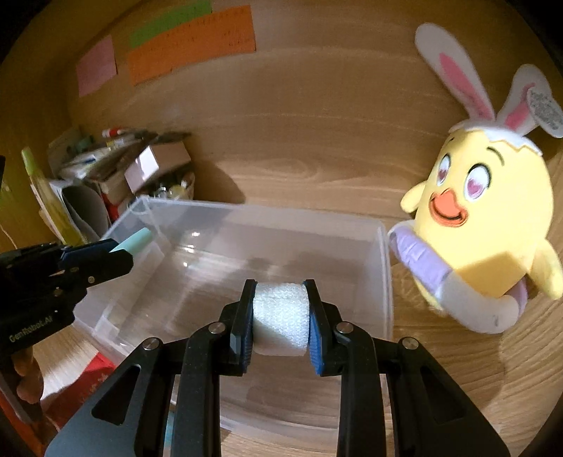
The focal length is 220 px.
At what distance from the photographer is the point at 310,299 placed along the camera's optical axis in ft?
0.317

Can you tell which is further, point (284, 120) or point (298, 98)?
point (284, 120)

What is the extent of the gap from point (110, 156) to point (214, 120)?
15.0 centimetres

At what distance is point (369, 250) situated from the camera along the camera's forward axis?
183mm

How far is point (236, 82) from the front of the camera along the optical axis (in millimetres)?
206

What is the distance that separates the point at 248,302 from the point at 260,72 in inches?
9.14

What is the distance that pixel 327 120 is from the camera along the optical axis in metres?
0.215

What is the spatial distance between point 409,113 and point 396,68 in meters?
0.053

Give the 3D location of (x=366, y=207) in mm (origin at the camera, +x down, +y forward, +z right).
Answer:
(-35, 276, 121)

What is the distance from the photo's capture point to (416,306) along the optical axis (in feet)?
0.587

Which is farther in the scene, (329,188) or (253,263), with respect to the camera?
(329,188)

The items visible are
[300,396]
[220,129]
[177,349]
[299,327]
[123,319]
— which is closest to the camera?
[177,349]

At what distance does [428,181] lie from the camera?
0.570 feet

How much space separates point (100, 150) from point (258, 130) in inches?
8.90

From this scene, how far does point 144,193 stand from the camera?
0.253 meters

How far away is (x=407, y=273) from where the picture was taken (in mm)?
209

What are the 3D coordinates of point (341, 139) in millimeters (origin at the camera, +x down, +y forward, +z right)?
(-108, 227, 74)

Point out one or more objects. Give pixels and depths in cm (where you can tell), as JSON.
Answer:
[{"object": "white foam roll", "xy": [280, 313], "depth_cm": 9.1}, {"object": "clear bin", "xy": [384, 281]}]
